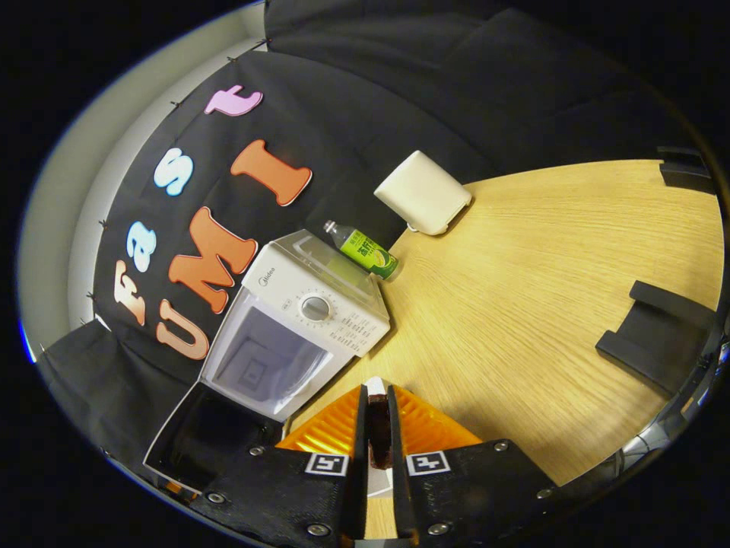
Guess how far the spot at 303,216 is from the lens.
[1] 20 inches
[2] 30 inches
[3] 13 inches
2
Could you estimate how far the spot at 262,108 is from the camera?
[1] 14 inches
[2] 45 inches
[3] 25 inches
3
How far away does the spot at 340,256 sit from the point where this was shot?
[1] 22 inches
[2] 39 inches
1
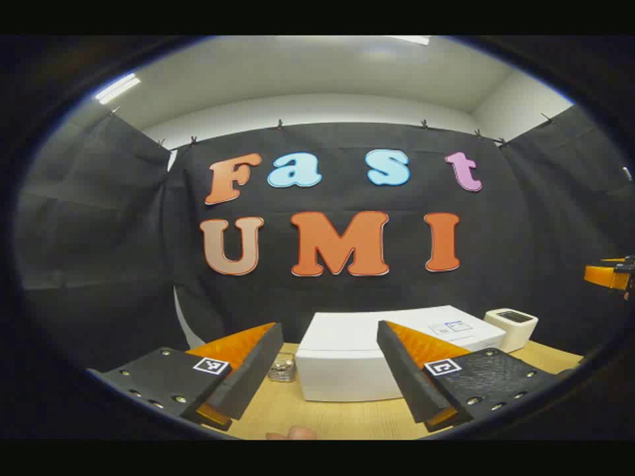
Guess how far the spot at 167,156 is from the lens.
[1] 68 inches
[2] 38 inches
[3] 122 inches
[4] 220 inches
2
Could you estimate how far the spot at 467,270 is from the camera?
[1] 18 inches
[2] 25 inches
2
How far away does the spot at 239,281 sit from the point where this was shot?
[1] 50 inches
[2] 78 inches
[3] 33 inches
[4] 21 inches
3
